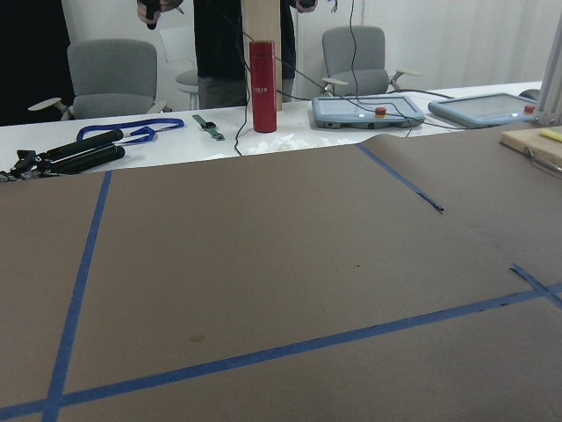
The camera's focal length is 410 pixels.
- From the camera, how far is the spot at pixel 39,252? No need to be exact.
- 0.43m
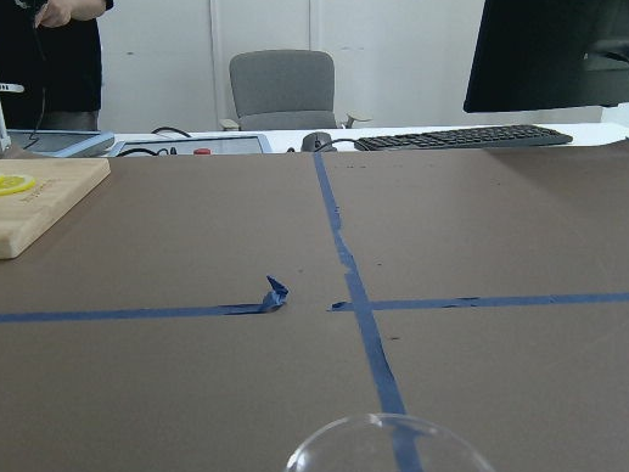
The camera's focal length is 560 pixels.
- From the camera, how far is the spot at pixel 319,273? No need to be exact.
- 0.38m
